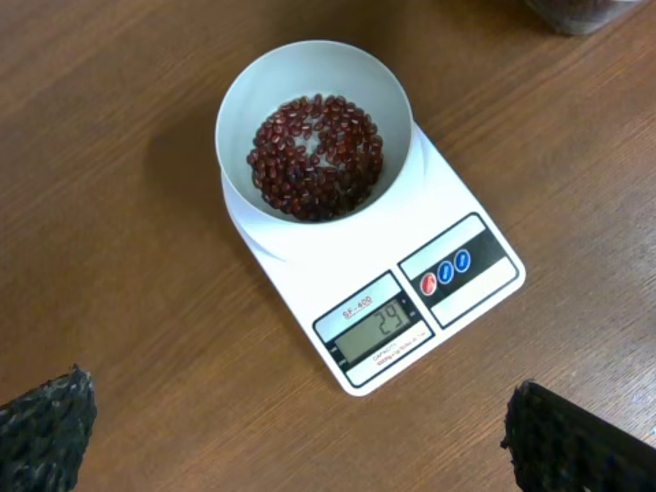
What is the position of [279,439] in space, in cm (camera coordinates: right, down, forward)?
(-3.5, 13.9, 31.7)

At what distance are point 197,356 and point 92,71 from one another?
0.875 ft

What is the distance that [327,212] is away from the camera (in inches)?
11.84

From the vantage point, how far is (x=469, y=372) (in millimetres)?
320

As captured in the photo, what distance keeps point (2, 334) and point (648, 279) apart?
494 mm

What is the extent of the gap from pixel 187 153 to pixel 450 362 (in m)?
0.262

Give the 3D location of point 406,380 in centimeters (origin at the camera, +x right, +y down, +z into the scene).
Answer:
(5.6, 9.7, 32.1)

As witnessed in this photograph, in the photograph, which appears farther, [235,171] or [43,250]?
[43,250]

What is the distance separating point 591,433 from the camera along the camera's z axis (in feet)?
0.244

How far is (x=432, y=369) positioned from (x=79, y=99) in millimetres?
368

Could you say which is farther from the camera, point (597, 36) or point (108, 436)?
point (597, 36)

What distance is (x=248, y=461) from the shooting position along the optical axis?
31.5 cm

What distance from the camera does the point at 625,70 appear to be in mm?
355

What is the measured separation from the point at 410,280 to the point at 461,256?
0.040m

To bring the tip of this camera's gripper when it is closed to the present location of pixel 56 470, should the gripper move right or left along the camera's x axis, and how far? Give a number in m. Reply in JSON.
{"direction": "left", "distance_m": 0.046}

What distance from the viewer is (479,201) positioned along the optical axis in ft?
1.121

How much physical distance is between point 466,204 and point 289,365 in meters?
0.174

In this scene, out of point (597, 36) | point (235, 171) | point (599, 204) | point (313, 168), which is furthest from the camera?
point (597, 36)

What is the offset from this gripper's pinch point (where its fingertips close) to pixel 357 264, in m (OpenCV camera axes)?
(0.025, -0.021, 0.218)

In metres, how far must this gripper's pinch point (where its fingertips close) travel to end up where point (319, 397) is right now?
0.238

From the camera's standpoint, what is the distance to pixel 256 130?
31.1 cm

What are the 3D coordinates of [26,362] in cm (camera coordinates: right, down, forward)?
(-23.7, 9.2, 33.6)

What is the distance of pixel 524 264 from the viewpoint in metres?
0.332

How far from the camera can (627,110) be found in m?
0.349

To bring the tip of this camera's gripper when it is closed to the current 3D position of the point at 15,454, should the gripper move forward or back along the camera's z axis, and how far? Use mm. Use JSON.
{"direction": "back", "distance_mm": 27}

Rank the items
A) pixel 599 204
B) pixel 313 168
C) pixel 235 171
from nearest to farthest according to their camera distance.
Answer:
pixel 235 171, pixel 313 168, pixel 599 204

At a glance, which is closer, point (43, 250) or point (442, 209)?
point (442, 209)
